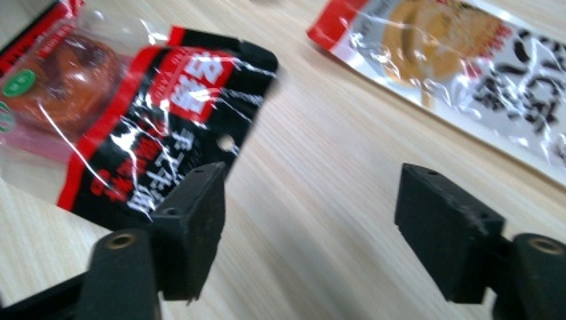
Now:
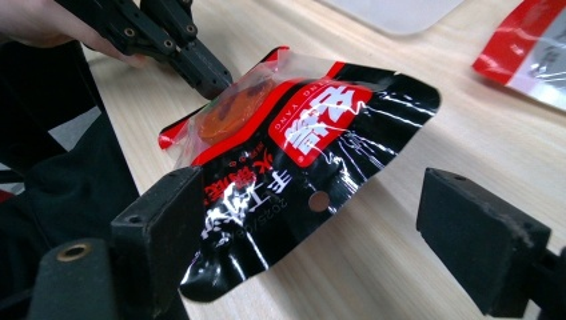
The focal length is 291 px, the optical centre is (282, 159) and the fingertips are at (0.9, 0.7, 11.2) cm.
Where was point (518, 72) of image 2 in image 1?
[339, 40]
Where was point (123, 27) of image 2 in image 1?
out of view
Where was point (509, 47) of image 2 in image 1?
[336, 16]
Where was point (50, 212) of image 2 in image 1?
out of view
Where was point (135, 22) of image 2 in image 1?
out of view
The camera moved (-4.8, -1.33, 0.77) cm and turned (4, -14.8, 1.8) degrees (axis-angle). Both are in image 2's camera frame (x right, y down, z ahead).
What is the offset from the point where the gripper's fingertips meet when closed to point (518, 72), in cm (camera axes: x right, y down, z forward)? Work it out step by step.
In image 1: (339, 40)
Lens distortion: small
Without the rotation = (339, 40) rotated by (-4, 14.8, -1.8) degrees = (416, 51)
Disparity in x = 416 - 518 = -102 px
Pixels from centre = 416 - 282 = 134 px
Depth = (focal length * move right - pixels from centre * move ahead) / disparity = (291 * (-4.8) - 134 * 0.77) / (-102) = (-1396.8 - 103.18) / (-102) = -1499.98 / (-102) = 14.7 cm
Right of the camera = (x - centre x) * depth / focal length = (518 - 282) * 14.7 / 291 = 11.9 cm
Down from the camera = (y - centre y) * depth / focal length = (72 - 159) * 14.7 / 291 = -4.4 cm
From the fingertips = (right, down, depth) - fingertips = (11.9, -4.4, 14.7) - (0.9, 0.7, 11.2) = (11.0, -5.1, 3.5) cm
Between the fingers? no
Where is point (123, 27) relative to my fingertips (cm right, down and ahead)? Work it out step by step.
In image 1: out of view, so can't triangulate
Depth ≈ 17.9 cm
Right of the camera ≈ -9.9 cm
Down from the camera ≈ -8.3 cm
From the fingertips = (right, down, depth) - fingertips = (-9.9, -8.3, 17.9) - (0.9, 0.7, 11.2) = (-10.8, -9.0, 6.7) cm
Between the fingers? no
